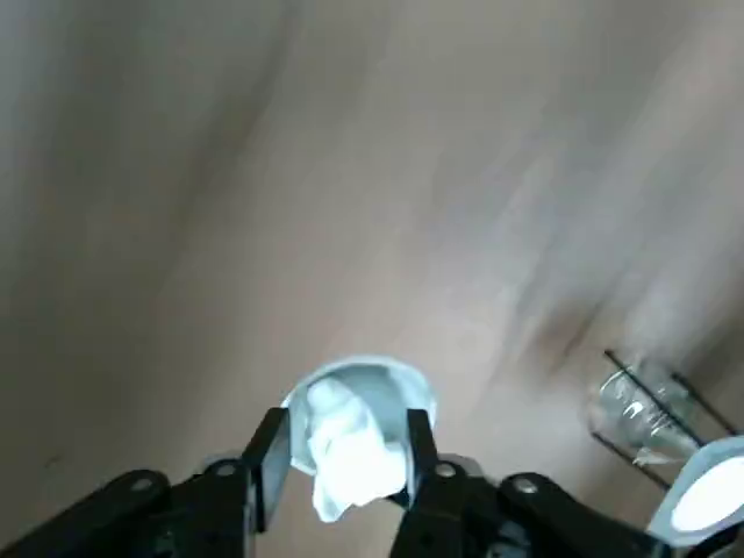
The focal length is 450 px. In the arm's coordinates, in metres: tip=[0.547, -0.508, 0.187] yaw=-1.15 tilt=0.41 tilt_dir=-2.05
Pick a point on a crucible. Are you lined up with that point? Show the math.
Crucible: pixel (395, 390)
Spot straight below the gripper: (350, 431)
Offset right in the image ≈ 0.017 m
Offset up in the image ≈ 0.010 m
Image right, in the arm's axes = (cos(yaw), sin(yaw)) = (cos(-1.15), sin(-1.15)) = (0.408, -0.913)
Image up, in the arm's axes = (-sin(yaw), cos(yaw)) = (0.913, 0.408)
Move = offset right × image right + offset up × image up = 0.017 × (0.408, -0.913) + 0.010 × (0.913, 0.408) = (0.016, -0.011) m
Goal = tip + move = (0.547, -0.508) + (0.016, -0.011) = (0.563, -0.519) m
Length of the move = √(0.016² + (-0.011)²) = 0.019 m
Lined up (within 0.02 m)? 0.019 < 0.02, so yes
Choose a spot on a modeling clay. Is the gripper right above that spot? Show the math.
Modeling clay: pixel (349, 453)
Spot straight below the gripper: (350, 431)
Offset right in the image ≈ -0.004 m
Offset up in the image ≈ 0.006 m, ignoring height (the point only appears below the landing spot because of the viewpoint)
Image right, in the arm's axes = (cos(yaw), sin(yaw)) = (cos(-1.15), sin(-1.15)) = (0.408, -0.913)
Image up, in the arm's axes = (-sin(yaw), cos(yaw)) = (0.913, 0.408)
Move = offset right × image right + offset up × image up = -0.004 × (0.408, -0.913) + 0.006 × (0.913, 0.408) = (0.004, 0.006) m
Goal = tip + move = (0.547, -0.508) + (0.004, 0.006) = (0.551, -0.502) m
Length of the move = √(0.004² + 0.006²) = 0.007 m
Lined up (within 0.02 m)? 0.007 < 0.02, so yes
